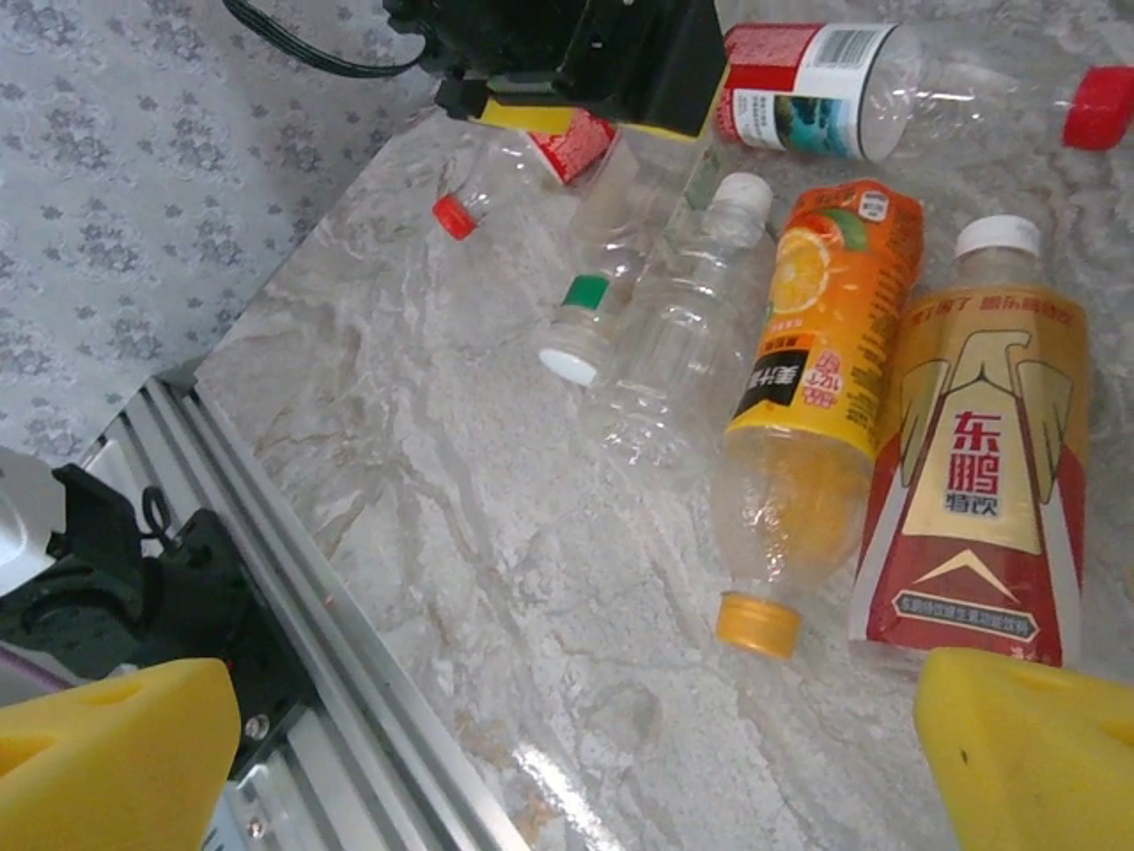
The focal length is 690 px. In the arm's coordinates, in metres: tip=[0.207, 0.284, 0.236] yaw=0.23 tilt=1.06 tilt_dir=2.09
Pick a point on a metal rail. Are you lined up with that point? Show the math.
Metal rail: at (337, 639)
Going straight down, the gripper lands at: (845, 786)
Gap right in the picture ≈ -0.269 m
Gap up in the picture ≈ 0.091 m
Picture right, in the arm's axes = (cos(yaw), sin(yaw)) = (cos(0.23), sin(0.23)) = (0.974, 0.228)
Picture up, in the arm's axes = (-sin(yaw), cos(yaw)) = (-0.228, 0.974)
Move = gap right · picture right + gap up · picture up = -0.269 · (0.974, 0.228) + 0.091 · (-0.228, 0.974) = (-0.283, 0.027) m
Goal = tip + move = (0.207, 0.284) + (-0.283, 0.027) = (-0.076, 0.311) m
Length of the move = √((-0.283)² + 0.027²) = 0.284 m
Lined up (within 0.02 m)? 0.284 ≥ 0.02, so no
